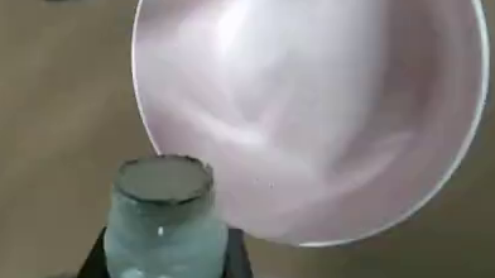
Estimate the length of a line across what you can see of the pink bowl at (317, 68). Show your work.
Real size ≈ 12.1 cm
Edges: (158, 150), (484, 18)
Size in pixels = sqrt((484 - 158)^2 + (150 - 18)^2) = 352 px
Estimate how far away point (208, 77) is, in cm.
21.7
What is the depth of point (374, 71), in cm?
19.7
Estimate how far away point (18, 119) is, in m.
0.390
